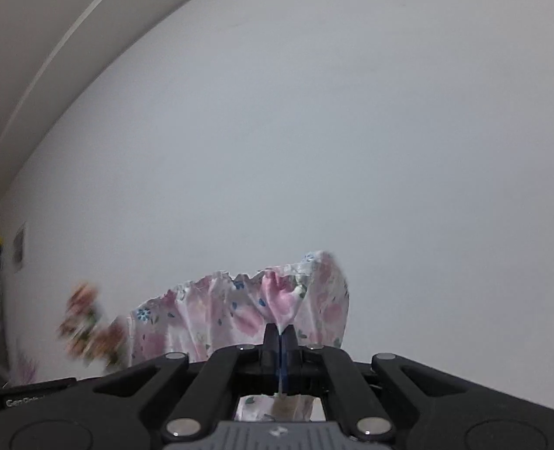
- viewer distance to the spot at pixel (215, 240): 35 inches
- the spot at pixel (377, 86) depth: 27 inches
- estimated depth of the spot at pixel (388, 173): 26 inches
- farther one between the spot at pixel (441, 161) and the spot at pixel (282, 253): The spot at pixel (282, 253)
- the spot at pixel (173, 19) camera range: 46 inches
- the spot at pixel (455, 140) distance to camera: 23 inches
